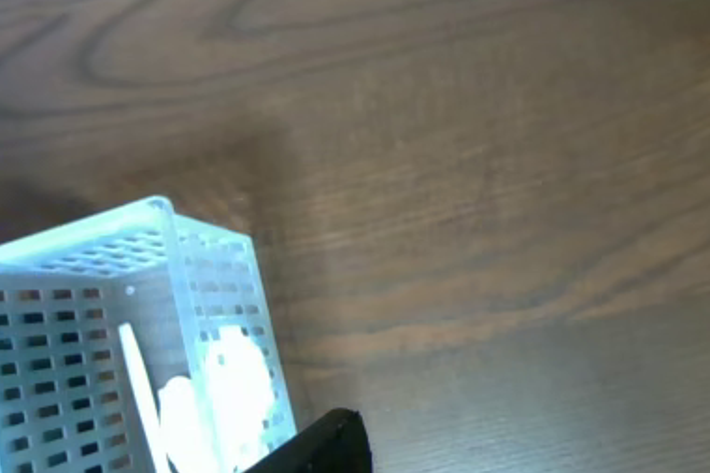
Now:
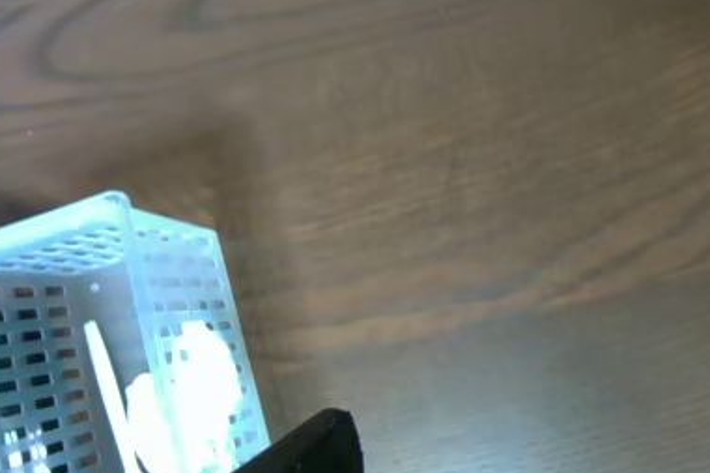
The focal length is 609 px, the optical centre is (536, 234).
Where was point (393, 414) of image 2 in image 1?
[423, 422]
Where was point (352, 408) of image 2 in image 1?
[382, 415]
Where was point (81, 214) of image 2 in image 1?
[123, 218]
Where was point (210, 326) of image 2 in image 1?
[245, 331]
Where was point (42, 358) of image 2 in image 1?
[79, 359]
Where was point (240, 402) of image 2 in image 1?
[272, 408]
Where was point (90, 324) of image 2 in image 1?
[125, 326]
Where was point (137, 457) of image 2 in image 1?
[168, 459]
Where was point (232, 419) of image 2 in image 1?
[265, 424]
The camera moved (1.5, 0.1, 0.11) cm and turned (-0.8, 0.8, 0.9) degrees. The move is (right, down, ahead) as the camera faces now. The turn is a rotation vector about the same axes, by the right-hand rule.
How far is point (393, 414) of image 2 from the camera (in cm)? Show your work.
Same point in image 1: (423, 422)
Lens distortion: small
Without the rotation = (423, 422) rotated by (0.8, -0.8, -0.9) degrees = (418, 415)
Shift in x = 418 - 393 = 25 px
Pixels from centre = 418 - 536 = -118 px
Depth = (focal length * move right - pixels from centre * move ahead) / shift = (609 * 1.5 - (-118) * 0.11) / 25 = (913.5 - (-12.98)) / 25 = 926.48 / 25 = 37.1 cm
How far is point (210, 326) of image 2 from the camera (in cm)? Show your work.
Same point in image 1: (245, 331)
Lens distortion: small
Without the rotation = (245, 331) rotated by (0.8, -0.8, -0.9) degrees = (237, 328)
Shift in x = 237 - 210 = 27 px
Pixels from centre = 237 - 536 = -299 px
Depth = (focal length * move right - pixels from centre * move ahead) / shift = (609 * 1.5 - (-299) * 0.11) / 27 = (913.5 - (-32.89)) / 27 = 946.39 / 27 = 35.1 cm
